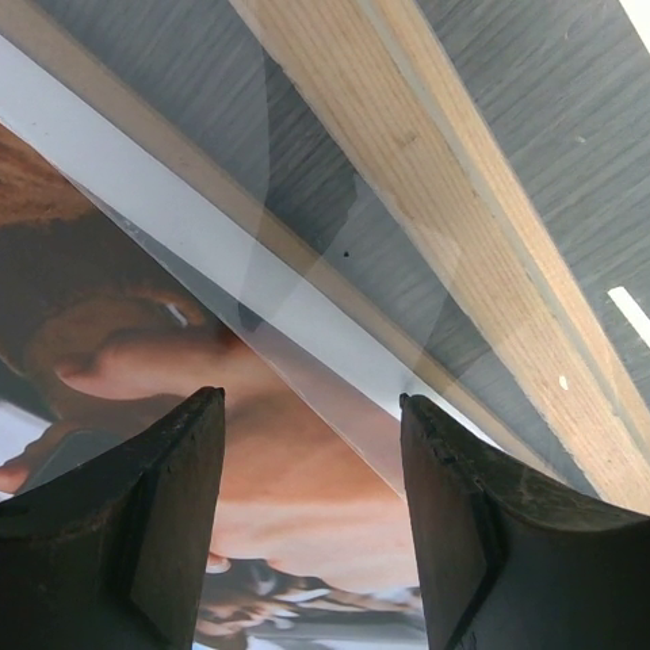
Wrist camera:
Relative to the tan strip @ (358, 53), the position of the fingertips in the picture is lower.
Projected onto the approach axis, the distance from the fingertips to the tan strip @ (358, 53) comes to 2.0 centimeters.
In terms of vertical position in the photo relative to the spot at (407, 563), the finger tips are further up.
